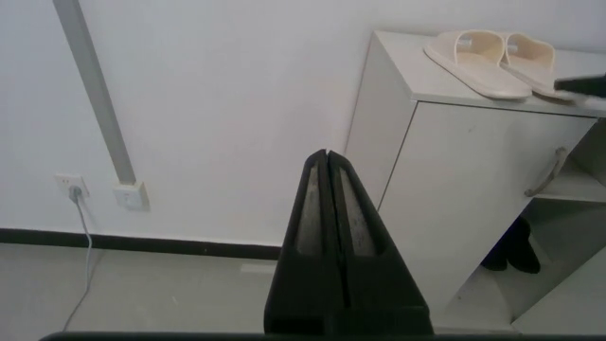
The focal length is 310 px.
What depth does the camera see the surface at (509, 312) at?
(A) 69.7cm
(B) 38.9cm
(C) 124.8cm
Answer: (A)
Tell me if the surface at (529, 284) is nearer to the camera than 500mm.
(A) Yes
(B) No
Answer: (B)
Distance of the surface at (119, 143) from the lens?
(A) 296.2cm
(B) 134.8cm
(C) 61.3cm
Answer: (C)
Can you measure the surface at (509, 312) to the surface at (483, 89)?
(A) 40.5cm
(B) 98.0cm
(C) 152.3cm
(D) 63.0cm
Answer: (D)
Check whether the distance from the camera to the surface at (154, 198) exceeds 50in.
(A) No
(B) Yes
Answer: (A)
